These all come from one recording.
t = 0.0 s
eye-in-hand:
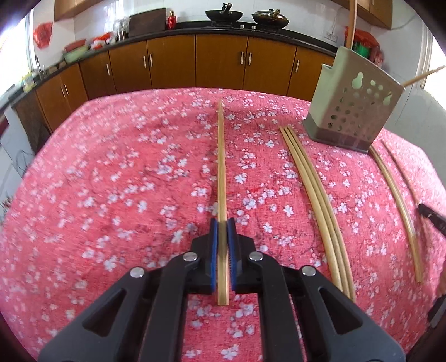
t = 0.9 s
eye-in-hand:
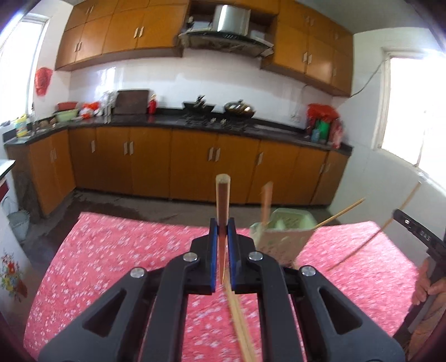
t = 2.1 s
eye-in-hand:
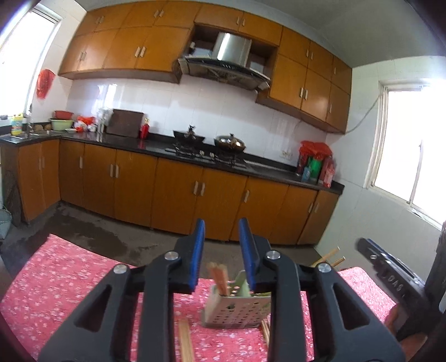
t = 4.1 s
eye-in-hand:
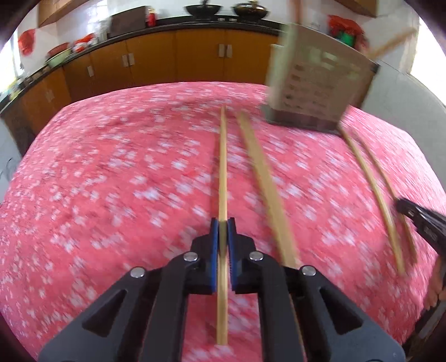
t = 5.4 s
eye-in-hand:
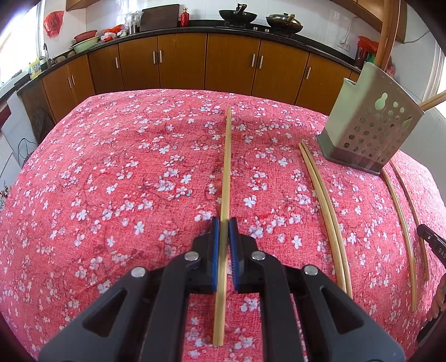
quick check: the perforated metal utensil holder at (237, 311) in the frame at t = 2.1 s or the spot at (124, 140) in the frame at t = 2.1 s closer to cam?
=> Pretty sure it's the perforated metal utensil holder at (237, 311) in the frame at t = 2.1 s.
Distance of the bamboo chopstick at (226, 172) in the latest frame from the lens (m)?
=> Looks like 0.153 metres.
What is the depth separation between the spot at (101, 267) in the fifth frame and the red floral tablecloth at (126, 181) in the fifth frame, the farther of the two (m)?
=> Something like 0.050 metres.
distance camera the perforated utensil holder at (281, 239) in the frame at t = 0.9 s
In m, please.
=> 0.301 metres or so.
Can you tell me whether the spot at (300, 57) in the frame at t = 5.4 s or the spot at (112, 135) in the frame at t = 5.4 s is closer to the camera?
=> That's the spot at (112, 135) in the frame at t = 5.4 s.
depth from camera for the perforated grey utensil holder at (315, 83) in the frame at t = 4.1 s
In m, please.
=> Roughly 0.159 metres.
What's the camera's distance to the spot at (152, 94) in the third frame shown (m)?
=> Somewhere near 1.582 metres.
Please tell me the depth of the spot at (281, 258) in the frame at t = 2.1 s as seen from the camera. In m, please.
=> Somewhere near 0.079 metres.
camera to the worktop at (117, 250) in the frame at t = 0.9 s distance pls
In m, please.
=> I'd say 0.325 metres.
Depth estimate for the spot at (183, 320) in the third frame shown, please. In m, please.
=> Looks like 0.258 metres.
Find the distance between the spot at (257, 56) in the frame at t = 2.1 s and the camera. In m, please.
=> Looks like 1.583 metres.
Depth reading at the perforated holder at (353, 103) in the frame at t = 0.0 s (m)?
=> The camera is 0.151 metres from the perforated holder at (353, 103) in the frame at t = 0.0 s.
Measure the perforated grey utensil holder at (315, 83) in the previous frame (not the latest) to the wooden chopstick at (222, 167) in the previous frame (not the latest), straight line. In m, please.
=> Roughly 0.154 metres.
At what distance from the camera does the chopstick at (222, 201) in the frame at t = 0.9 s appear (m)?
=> Its depth is about 0.095 metres.
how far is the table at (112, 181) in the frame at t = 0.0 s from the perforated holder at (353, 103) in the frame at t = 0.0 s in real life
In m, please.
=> My estimate is 0.294 metres.
